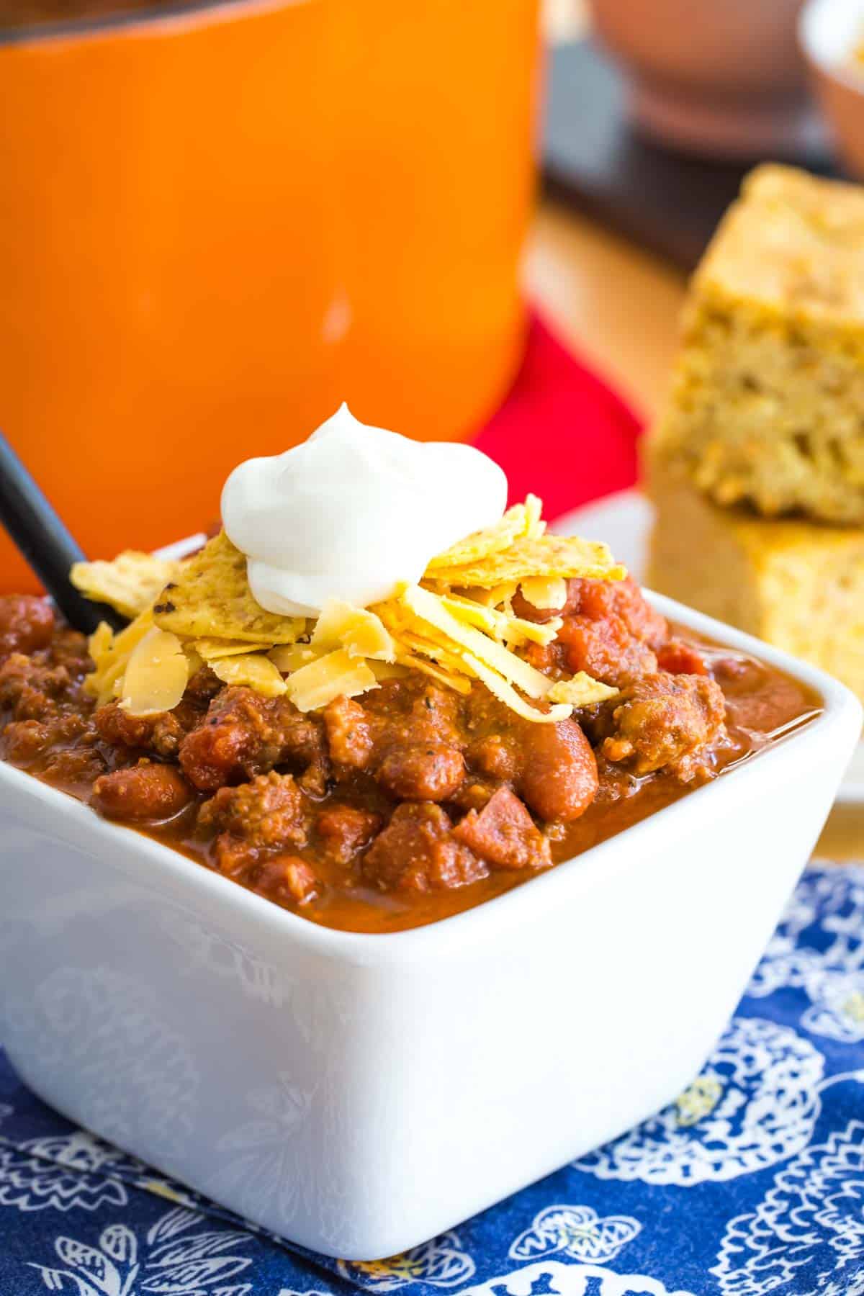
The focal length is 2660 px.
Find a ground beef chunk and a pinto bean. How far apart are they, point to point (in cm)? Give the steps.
Ground beef chunk: pixel (253, 741), depth: about 37.9 cm
Pinto bean: pixel (142, 792), depth: about 37.1 cm
Gap in the image plane: about 1.6 cm
Depth gap = 37.9 - 37.1 = 0.8 cm
Straight-line distance = sqrt(gap in the image plane^2 + depth gap^2) = sqrt(1.6^2 + 0.8^2) = 1.8 cm
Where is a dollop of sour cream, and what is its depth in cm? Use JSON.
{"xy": [354, 513], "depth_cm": 38.4}
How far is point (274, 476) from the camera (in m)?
0.397
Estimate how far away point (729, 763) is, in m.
0.393
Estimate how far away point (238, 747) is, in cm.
37.8
